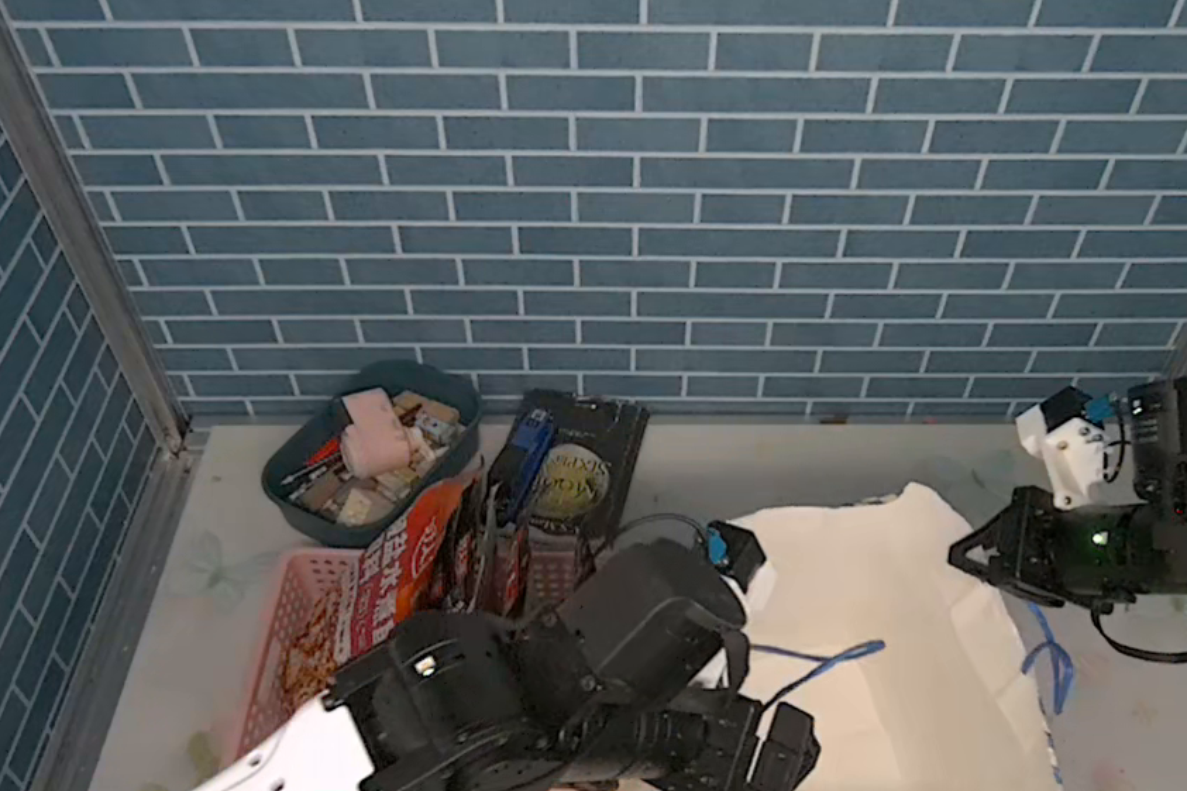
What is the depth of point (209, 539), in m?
1.126
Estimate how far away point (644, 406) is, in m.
1.240
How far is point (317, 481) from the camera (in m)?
1.141
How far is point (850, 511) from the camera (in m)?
0.771
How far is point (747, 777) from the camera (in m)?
0.553
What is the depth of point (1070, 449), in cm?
70.9
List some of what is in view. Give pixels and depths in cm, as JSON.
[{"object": "dark teal plastic bin", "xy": [319, 480], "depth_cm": 114.3}]
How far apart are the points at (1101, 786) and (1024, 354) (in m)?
0.511
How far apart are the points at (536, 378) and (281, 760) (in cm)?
85.4
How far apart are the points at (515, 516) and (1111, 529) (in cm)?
63.8
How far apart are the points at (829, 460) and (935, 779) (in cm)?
41.7
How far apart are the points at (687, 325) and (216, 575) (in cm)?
58.0
